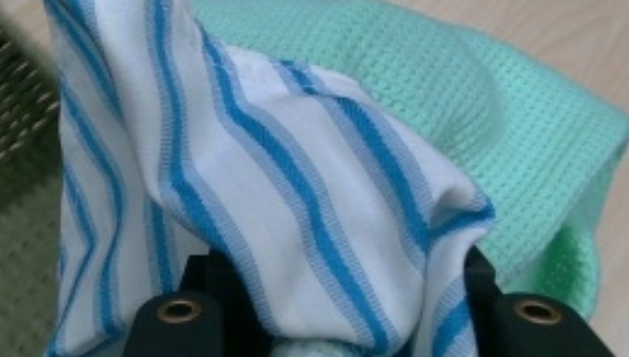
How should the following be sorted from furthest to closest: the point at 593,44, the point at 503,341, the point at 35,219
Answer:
the point at 593,44 → the point at 35,219 → the point at 503,341

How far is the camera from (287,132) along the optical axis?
0.285 ft

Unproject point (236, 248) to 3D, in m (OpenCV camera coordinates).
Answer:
(-0.012, 0.011, 0.079)

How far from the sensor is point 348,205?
0.08 meters

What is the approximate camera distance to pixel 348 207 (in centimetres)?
8.3

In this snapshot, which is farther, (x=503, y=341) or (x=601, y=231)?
(x=601, y=231)

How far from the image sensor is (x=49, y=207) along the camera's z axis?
324 mm

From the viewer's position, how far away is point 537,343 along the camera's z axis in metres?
0.07

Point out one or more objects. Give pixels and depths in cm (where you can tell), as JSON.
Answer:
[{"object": "green cloth", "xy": [494, 134]}, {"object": "striped cloth", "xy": [251, 183], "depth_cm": 8.3}]

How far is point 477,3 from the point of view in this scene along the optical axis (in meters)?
0.41

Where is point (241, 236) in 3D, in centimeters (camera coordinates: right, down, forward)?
(-1.1, 0.9, 7.9)

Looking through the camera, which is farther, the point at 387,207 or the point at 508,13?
the point at 508,13

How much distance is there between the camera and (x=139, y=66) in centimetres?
8.1

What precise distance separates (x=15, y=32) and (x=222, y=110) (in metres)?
0.22

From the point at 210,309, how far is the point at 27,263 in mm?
288

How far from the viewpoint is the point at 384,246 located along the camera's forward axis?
0.269 feet

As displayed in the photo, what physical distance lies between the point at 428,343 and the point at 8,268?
0.31 metres
